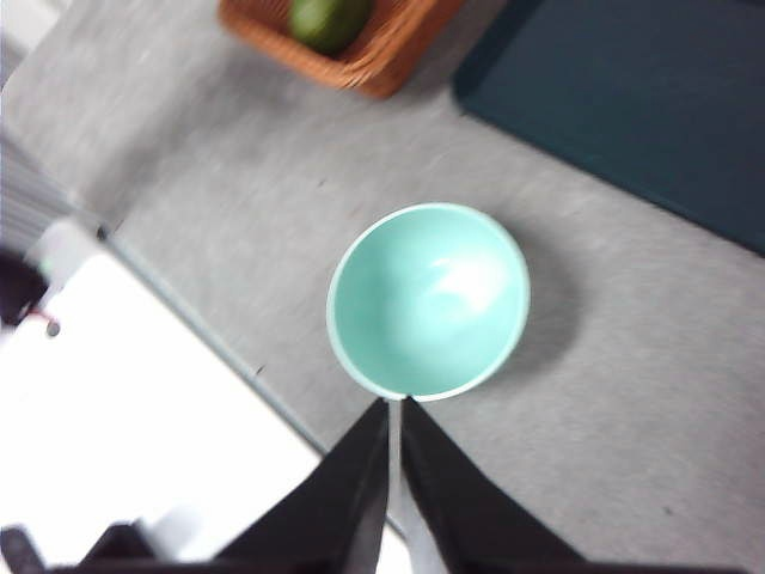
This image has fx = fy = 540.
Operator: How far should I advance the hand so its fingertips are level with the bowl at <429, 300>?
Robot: about 23.1 cm
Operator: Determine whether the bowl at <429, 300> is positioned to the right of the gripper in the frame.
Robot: yes
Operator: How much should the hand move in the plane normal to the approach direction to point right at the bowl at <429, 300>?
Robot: 2.5 cm right / 6.9 cm down
